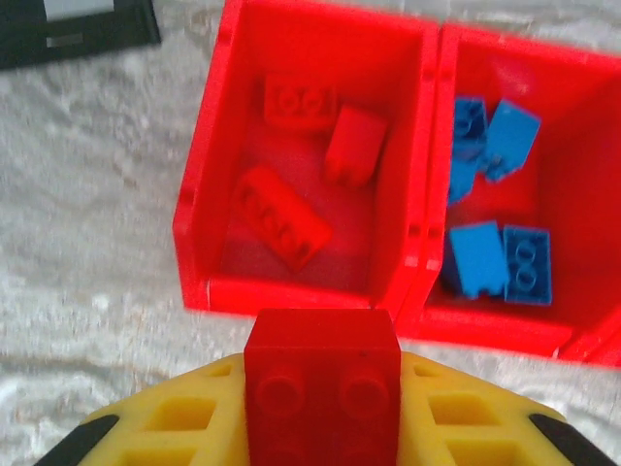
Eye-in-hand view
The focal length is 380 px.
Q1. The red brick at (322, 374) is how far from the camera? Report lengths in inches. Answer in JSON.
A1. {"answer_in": 2.8}

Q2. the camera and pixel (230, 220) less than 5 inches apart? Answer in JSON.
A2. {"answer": false}

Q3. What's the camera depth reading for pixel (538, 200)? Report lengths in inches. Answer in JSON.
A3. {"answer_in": 11.0}

